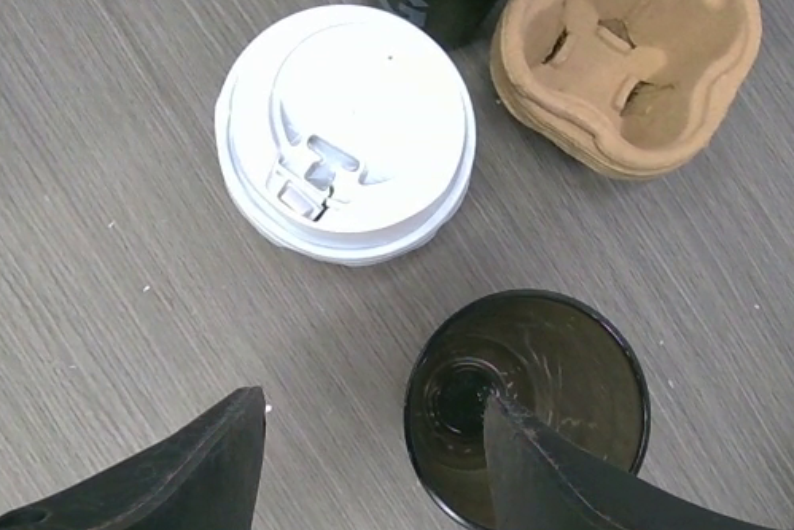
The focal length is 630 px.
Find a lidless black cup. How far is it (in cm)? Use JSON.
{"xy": [530, 346], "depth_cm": 27.3}
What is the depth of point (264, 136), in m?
0.202
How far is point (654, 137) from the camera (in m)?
0.277
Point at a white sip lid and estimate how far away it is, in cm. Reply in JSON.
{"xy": [346, 121], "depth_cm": 21.0}
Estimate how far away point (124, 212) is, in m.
0.295
